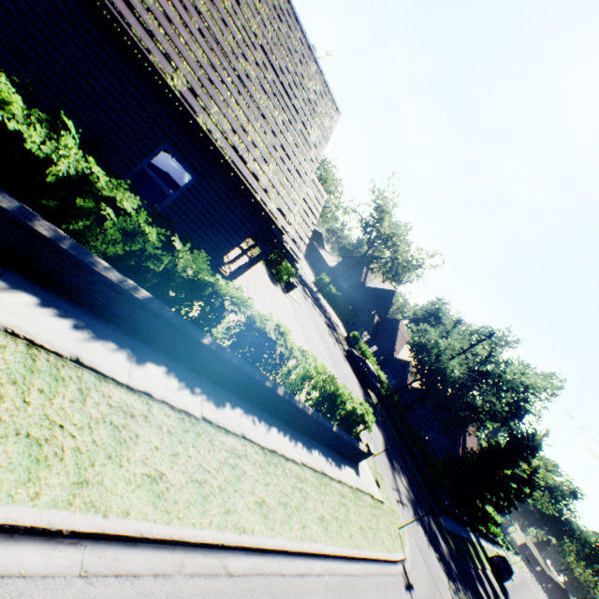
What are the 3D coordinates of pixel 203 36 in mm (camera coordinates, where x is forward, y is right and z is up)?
(6871, -2201, 6023)

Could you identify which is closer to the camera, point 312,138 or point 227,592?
point 227,592

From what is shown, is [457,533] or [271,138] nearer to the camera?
[271,138]

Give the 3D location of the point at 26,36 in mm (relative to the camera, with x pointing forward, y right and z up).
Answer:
(5391, -4911, 4725)

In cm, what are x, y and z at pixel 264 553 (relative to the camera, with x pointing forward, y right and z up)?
(566, -66, -480)

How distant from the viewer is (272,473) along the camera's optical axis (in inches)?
284

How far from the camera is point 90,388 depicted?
4488 mm

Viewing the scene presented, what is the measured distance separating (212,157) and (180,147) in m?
0.75

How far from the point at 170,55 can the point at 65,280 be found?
16.4 feet

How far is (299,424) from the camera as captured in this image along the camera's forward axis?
10.0 metres

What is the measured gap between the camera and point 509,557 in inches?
2312

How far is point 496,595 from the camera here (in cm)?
2323

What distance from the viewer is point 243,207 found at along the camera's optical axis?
8.27 metres

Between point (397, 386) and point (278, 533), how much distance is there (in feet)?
121

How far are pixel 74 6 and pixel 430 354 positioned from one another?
32.8m

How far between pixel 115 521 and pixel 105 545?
23cm

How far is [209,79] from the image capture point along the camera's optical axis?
6.93 metres

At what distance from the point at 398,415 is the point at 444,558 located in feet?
43.0

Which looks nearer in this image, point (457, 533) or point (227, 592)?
point (227, 592)

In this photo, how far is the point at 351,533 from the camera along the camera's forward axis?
8.79 metres

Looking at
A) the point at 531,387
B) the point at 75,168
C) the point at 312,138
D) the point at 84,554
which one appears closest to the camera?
the point at 84,554

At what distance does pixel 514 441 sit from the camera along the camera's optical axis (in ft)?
80.9

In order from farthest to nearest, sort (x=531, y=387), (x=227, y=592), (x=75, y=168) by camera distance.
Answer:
(x=531, y=387) → (x=75, y=168) → (x=227, y=592)
